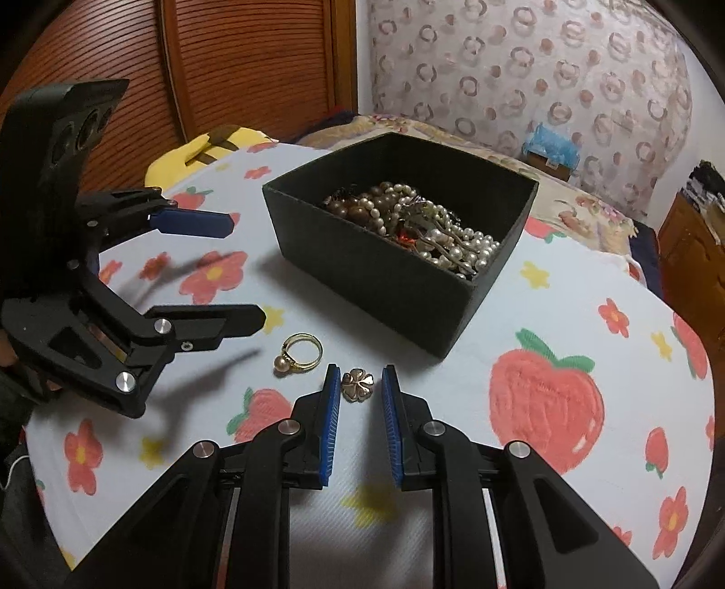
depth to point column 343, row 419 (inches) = 4.7
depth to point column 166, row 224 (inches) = 5.7
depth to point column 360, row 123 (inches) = 41.6
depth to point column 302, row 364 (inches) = 5.3
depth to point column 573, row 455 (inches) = 3.8
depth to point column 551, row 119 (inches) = 45.8
